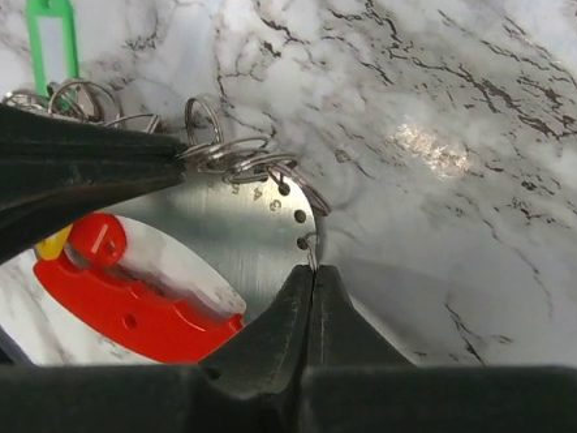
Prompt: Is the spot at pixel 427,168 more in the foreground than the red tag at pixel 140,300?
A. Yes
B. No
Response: A.

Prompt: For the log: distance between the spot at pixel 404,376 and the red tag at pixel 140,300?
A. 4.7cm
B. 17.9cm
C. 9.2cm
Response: B.

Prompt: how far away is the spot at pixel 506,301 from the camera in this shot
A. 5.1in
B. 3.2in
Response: A.

